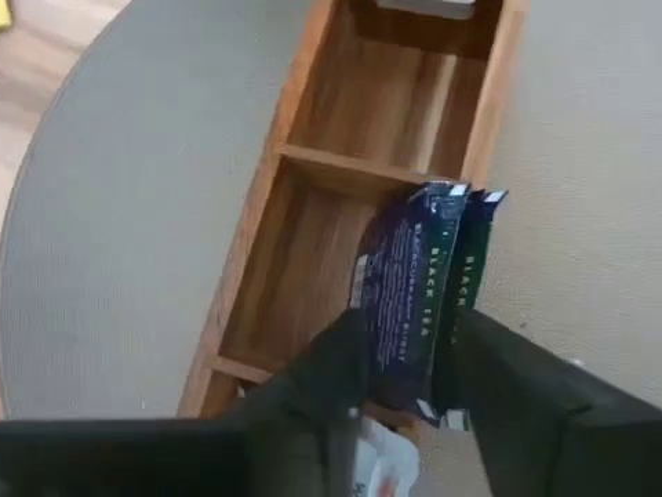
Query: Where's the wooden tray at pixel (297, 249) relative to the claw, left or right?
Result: left
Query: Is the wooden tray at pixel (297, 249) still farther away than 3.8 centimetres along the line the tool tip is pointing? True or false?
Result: true
